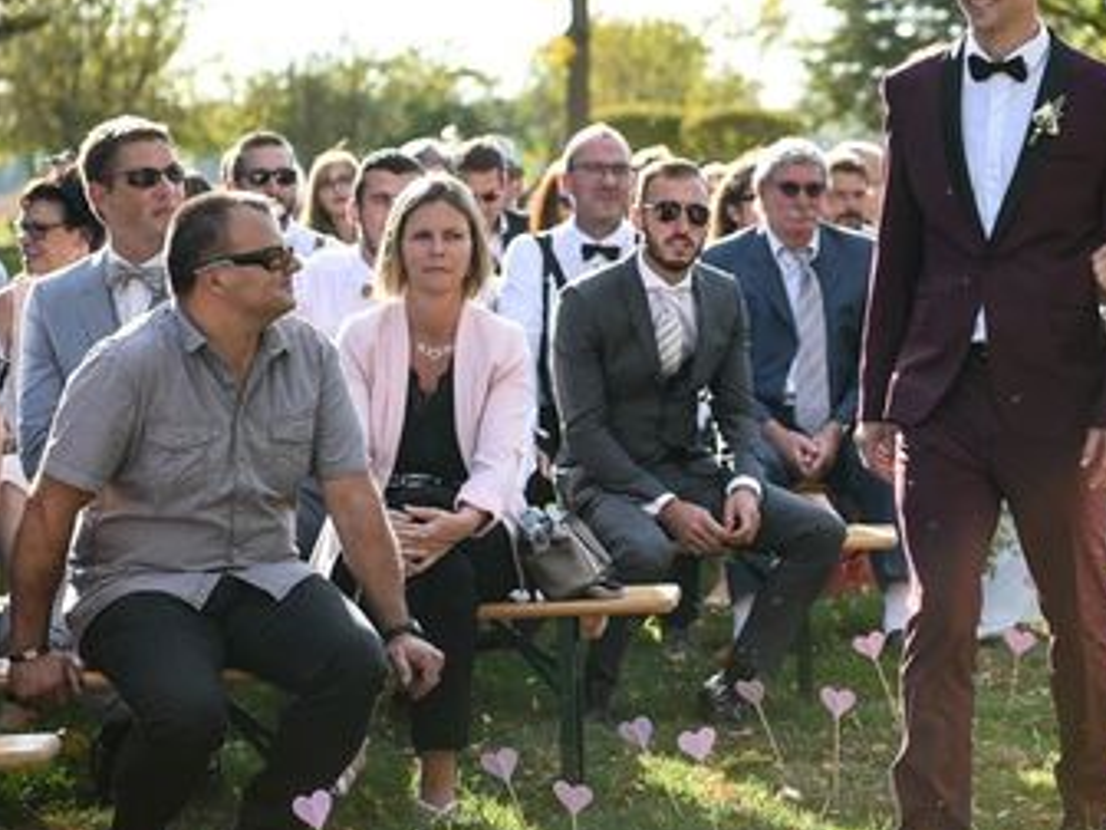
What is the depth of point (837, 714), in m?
8.078
